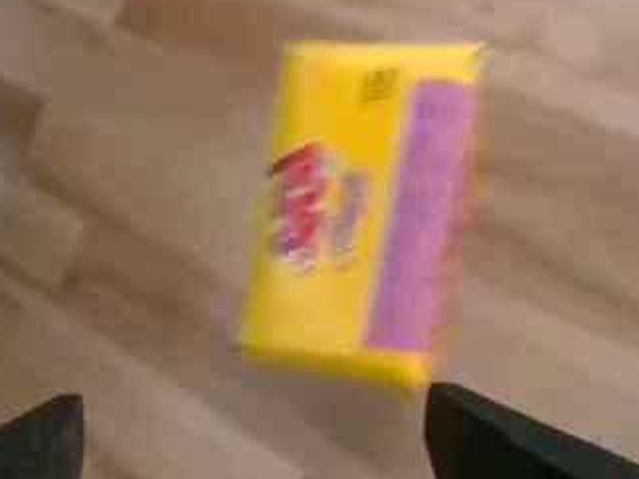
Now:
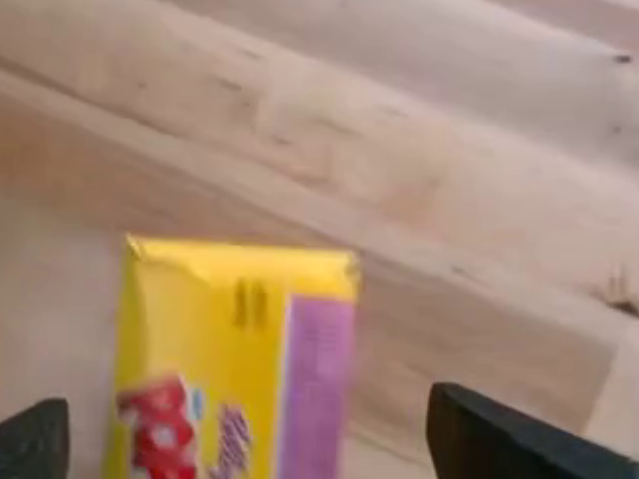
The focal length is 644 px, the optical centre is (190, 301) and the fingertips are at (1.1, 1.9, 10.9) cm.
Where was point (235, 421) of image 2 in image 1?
[355, 179]
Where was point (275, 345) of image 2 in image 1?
[394, 115]
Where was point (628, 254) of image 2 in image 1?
out of view
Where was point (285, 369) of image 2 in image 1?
[401, 136]
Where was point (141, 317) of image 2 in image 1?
[291, 103]
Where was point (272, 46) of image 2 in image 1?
out of view
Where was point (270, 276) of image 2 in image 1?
[400, 65]
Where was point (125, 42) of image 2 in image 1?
out of view
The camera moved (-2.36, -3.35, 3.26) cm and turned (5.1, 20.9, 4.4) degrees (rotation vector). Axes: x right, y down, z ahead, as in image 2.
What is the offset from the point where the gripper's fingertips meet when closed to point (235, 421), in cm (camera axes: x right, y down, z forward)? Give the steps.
In image 1: (355, 179)
Lens distortion: small
Without the rotation = (355, 179) rotated by (-5.1, -20.9, -4.4) degrees = (109, 237)
Shift in y = 237 - 421 = -184 px
Pixels from centre = 237 - 301 = -64 px
Depth = (focal length × move down - pixels from centre × move ahead) / shift = (644 × (-3.35) - (-64) × 3.26) / (-184) = (-2157.4 - (-208.64)) / (-184) = -1948.76 / (-184) = 10.6 cm
Right of the camera = (x - centre x) × depth / focal length = (235 - 190) × 10.6 / 644 = 0.7 cm
Down from the camera = (y - centre y) × depth / focal length = (421 - 301) × 10.6 / 644 = 2.0 cm
From the fingertips = (right, down, depth) - fingertips = (0.7, 2.0, 10.6) - (1.1, 1.9, 10.9) = (-0.4, 0.1, -0.3) cm
Between the fingers? yes
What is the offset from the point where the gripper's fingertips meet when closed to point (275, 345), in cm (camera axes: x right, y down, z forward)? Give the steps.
In image 1: (394, 115)
Lens distortion: small
Without the rotation = (394, 115) rotated by (-5.1, -20.9, -4.4) degrees = (139, 177)
Shift in y = 177 - 345 = -168 px
Pixels from centre = 177 - 301 = -124 px
Depth = (focal length × move down - pixels from centre × move ahead) / shift = (644 × (-3.35) - (-124) × 3.26) / (-168) = (-2157.4 - (-404.24)) / (-168) = -1753.16 / (-168) = 10.4 cm
Right of the camera = (x - centre x) × depth / focal length = (275 - 190) × 10.4 / 644 = 1.4 cm
Down from the camera = (y - centre y) × depth / focal length = (345 - 301) × 10.4 / 644 = 0.7 cm
From the fingertips = (right, down, depth) - fingertips = (1.4, 0.7, 10.4) - (1.1, 1.9, 10.9) = (0.3, -1.2, -0.5) cm
Between the fingers? maybe
